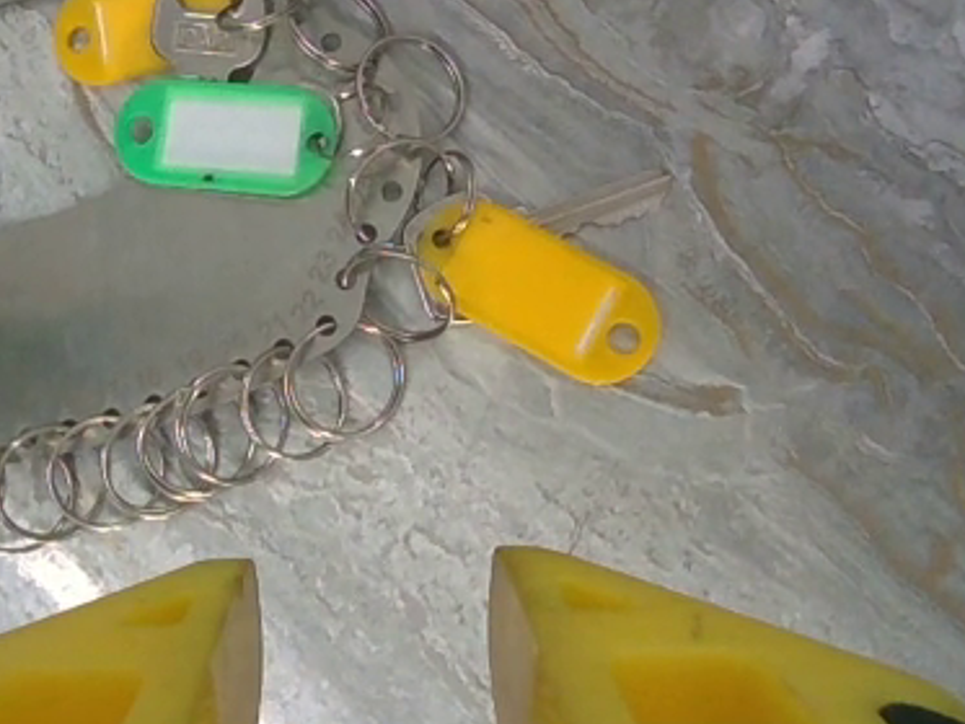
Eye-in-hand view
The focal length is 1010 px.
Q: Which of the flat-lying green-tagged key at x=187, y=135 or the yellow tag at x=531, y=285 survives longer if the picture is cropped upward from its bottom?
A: The flat-lying green-tagged key.
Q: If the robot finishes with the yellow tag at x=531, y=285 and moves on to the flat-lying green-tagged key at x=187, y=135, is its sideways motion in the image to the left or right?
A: Left.
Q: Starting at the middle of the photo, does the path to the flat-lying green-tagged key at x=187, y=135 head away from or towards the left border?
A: Towards.
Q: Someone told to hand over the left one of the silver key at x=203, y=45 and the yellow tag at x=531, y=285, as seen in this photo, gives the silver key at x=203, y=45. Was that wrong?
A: No.
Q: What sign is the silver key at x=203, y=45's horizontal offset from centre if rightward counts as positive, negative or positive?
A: Negative.
